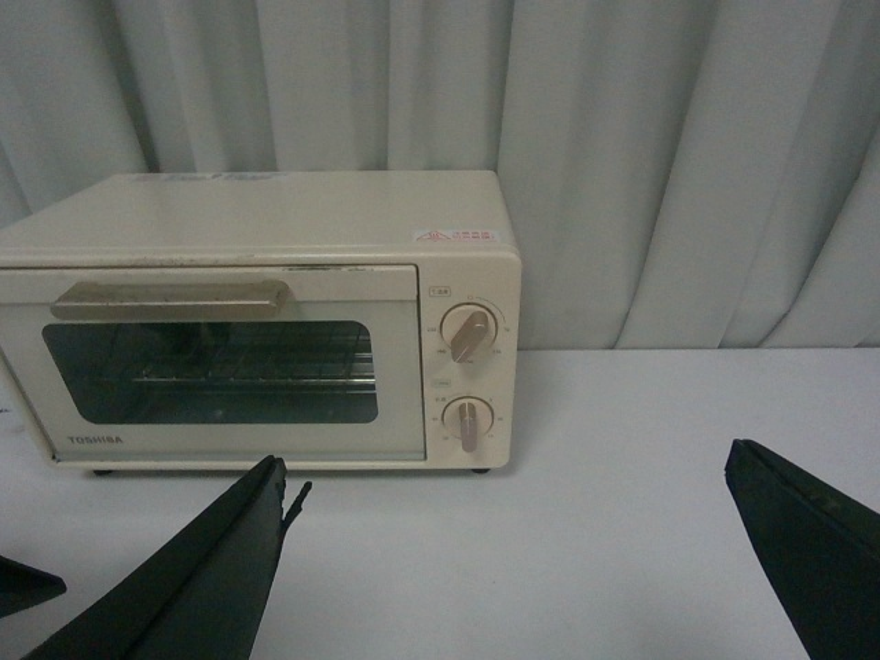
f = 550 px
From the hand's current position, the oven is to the left.
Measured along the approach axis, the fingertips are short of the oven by 20.4 cm.
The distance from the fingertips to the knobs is 24.8 cm.
